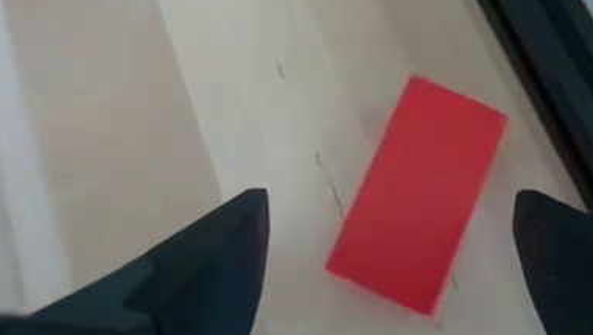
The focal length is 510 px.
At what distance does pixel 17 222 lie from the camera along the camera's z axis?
158mm

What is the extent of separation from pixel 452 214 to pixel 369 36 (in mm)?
67

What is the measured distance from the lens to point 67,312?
0.211 feet

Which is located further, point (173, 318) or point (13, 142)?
point (13, 142)

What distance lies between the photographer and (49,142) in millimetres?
163

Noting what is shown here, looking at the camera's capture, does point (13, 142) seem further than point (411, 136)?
Yes

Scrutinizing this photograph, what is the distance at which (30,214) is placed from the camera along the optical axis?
158 mm

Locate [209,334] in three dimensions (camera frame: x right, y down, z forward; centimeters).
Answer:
(-1.2, 2.4, 7.5)

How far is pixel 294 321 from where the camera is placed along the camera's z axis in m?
0.145

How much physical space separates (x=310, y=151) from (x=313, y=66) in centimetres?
2.8

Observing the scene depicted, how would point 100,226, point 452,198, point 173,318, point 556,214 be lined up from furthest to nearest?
1. point 100,226
2. point 452,198
3. point 556,214
4. point 173,318

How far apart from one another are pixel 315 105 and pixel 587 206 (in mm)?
87

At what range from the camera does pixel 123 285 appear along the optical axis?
2.78 inches

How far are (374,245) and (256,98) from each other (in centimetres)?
6.1

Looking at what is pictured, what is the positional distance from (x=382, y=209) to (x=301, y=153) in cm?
3.6

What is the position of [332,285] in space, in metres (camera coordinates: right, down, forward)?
(0.011, 0.033, 0.146)

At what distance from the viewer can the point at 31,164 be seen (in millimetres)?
161

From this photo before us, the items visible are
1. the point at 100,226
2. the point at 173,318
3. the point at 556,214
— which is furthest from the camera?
the point at 100,226

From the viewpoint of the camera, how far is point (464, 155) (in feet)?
0.426

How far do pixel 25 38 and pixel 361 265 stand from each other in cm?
13.1

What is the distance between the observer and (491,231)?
0.145 metres

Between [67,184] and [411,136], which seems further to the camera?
[67,184]

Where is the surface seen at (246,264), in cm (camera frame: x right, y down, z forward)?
(-0.8, 1.7, 9.0)
